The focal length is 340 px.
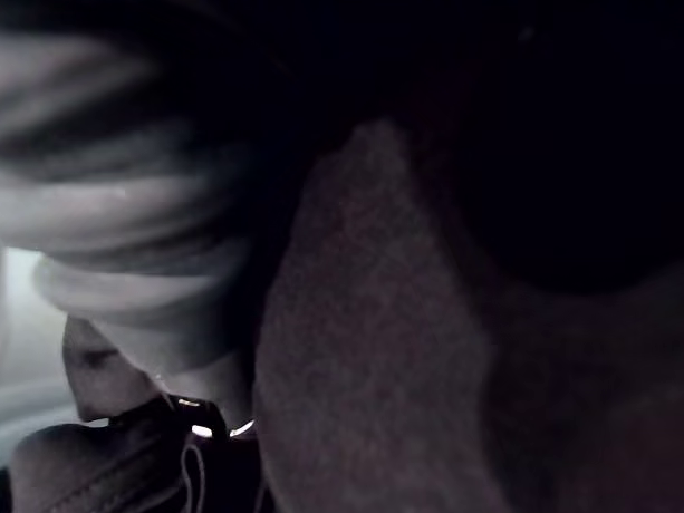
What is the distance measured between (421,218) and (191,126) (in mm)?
42

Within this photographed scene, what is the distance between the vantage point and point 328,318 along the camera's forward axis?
6.4 centimetres

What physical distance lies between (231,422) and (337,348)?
0.124 ft

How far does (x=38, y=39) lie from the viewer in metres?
0.04

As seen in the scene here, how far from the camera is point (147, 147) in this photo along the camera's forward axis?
2.08 inches

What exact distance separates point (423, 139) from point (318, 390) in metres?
0.05

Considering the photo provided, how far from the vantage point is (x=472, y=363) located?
53mm

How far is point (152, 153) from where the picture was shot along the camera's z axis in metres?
0.05

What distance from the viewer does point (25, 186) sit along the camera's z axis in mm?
52

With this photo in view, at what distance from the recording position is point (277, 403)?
0.216 ft

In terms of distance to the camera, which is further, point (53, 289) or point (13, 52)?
point (53, 289)

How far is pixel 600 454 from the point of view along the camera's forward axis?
1.64 inches

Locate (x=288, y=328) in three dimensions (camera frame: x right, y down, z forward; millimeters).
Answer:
(-11, 15, 69)

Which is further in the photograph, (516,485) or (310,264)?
(310,264)

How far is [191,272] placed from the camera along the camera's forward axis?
6.6 cm

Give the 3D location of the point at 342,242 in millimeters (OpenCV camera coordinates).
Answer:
(0, -3, 67)

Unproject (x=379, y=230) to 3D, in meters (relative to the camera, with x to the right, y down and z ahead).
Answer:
(0.007, -0.005, 0.064)

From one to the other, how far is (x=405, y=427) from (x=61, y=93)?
6.9 cm

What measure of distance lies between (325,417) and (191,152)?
0.05m

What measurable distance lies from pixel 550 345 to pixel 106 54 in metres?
0.07
